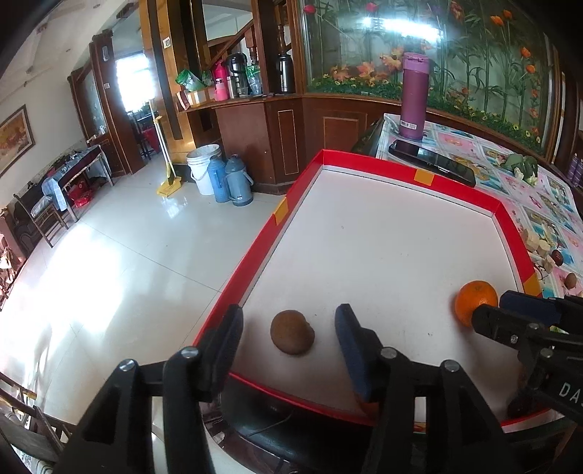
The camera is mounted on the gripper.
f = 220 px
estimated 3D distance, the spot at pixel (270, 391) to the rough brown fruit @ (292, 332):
3.5 centimetres
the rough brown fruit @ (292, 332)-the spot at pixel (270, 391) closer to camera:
the spot at pixel (270, 391)
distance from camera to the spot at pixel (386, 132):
41.8 centimetres
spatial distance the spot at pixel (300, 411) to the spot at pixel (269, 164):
155.7 centimetres
